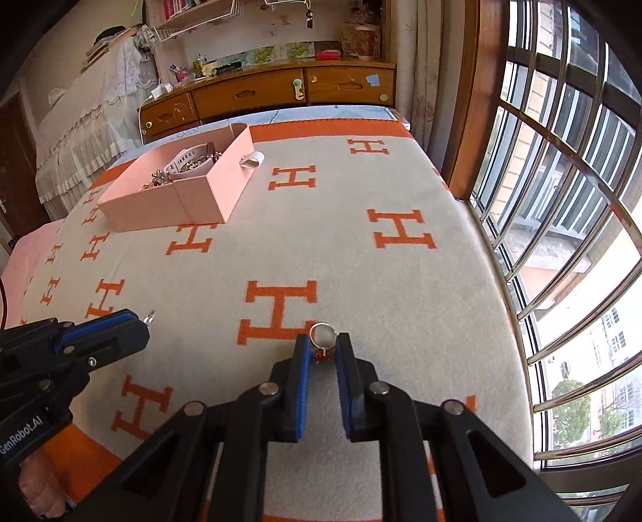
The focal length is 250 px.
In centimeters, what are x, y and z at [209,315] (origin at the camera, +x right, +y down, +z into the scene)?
(-7.3, 2.5, 14.7)

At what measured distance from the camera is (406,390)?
113 mm

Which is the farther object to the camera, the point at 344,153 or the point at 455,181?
the point at 455,181

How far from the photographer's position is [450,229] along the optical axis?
0.179 metres

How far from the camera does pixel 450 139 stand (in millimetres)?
646

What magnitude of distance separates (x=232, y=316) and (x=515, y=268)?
2.166 ft

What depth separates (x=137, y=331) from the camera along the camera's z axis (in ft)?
0.343

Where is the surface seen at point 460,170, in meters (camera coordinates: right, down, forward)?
(0.464, -0.358, 0.674)

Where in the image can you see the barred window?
(562, 201)

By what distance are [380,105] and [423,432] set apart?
1.029m

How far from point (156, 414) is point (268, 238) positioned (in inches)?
5.88

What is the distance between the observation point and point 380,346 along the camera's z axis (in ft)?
0.423

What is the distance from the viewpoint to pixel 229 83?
2.326ft

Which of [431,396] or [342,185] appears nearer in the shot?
[431,396]

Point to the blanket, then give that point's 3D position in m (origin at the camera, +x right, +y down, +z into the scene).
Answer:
[401, 305], at (0.048, 0.018, 0.142)

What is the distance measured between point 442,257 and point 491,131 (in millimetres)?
702

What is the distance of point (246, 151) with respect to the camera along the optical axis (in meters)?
0.224

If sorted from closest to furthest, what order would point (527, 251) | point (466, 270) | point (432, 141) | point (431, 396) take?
point (431, 396)
point (466, 270)
point (527, 251)
point (432, 141)

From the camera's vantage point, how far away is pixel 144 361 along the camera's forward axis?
12.7 centimetres
